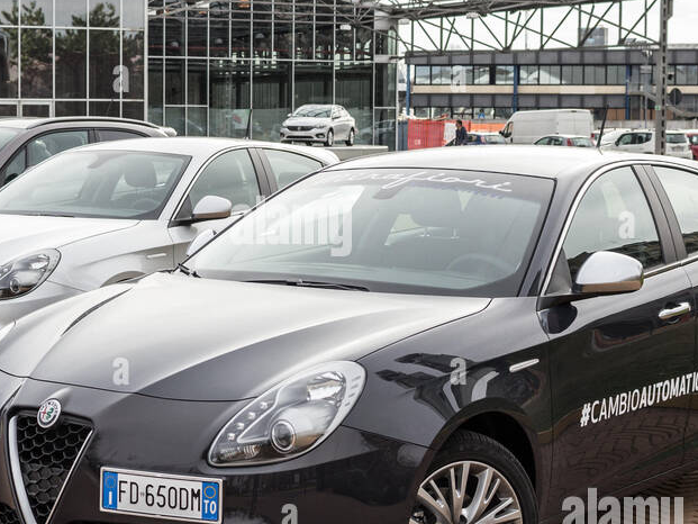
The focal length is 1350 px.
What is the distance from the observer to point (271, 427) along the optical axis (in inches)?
166

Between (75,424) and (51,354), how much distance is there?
0.49 meters

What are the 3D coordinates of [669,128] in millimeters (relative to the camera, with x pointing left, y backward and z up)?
(-18028, -77072, 7502)

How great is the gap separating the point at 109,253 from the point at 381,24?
49.1 m

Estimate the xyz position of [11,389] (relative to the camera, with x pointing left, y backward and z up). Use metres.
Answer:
(1.18, -4.67, -0.45)

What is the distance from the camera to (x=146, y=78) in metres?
40.6

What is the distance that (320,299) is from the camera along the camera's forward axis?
5.08 meters

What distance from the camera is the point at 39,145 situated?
12.0 meters

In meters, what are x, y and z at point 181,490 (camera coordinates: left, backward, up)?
(0.52, -4.16, -0.71)

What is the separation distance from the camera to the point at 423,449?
437 cm

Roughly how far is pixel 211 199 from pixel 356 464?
374cm

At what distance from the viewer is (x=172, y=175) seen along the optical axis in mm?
9269

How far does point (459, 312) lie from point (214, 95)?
44043 millimetres

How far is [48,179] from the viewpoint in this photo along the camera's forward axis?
966cm

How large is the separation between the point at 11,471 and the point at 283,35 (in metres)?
48.9

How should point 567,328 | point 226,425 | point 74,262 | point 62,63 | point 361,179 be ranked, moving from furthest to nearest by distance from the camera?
point 62,63, point 74,262, point 361,179, point 567,328, point 226,425

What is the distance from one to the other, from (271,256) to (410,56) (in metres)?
53.9

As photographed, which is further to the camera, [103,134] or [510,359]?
[103,134]

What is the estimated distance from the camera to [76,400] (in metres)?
4.44

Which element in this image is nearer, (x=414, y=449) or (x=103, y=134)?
(x=414, y=449)

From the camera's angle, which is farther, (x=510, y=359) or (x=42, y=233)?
(x=42, y=233)

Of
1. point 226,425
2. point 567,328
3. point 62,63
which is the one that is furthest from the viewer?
point 62,63

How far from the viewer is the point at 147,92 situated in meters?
41.5
